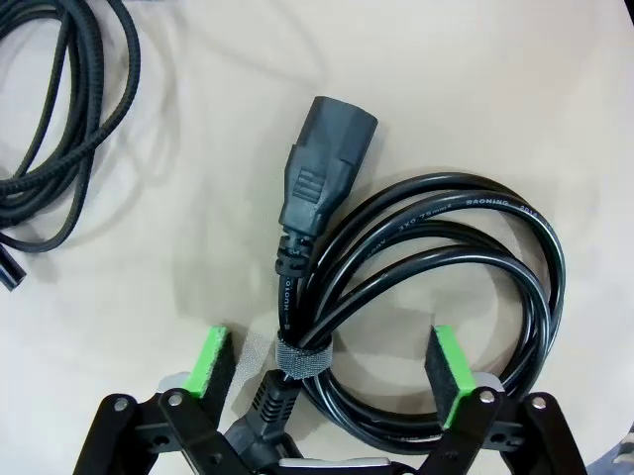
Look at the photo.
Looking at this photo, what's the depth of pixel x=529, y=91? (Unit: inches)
4.8
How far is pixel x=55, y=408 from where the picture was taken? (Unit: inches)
6.4
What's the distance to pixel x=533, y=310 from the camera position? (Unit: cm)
14.2
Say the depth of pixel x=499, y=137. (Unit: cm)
12.7
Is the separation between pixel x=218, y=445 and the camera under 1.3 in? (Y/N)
N
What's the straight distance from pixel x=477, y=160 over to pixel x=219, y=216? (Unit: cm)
10.3
